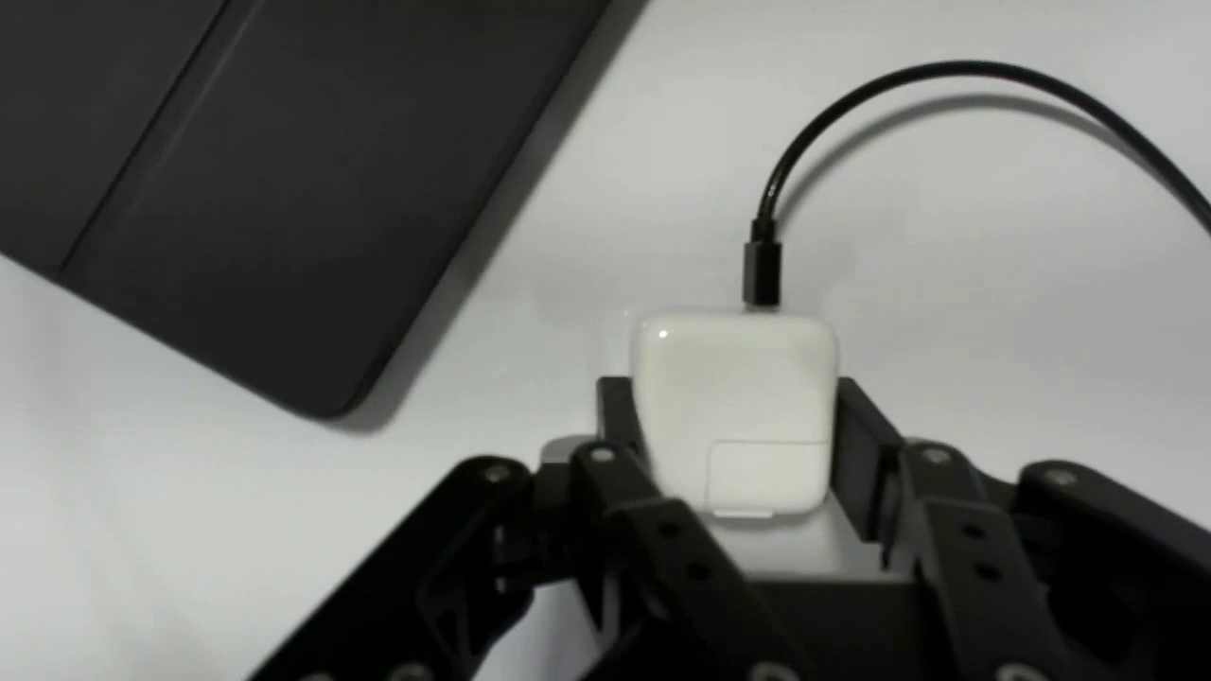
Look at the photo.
For a person facing the camera, which one is on their left, the flat dark laptop near (285, 190) or the white adapter block near (728, 378)? Format: JSON

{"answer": "the white adapter block"}

After rotating the image 360 degrees, does the white adapter block near (728, 378) appear to the left of the flat dark laptop near (285, 190)? Format: JSON

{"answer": "no"}

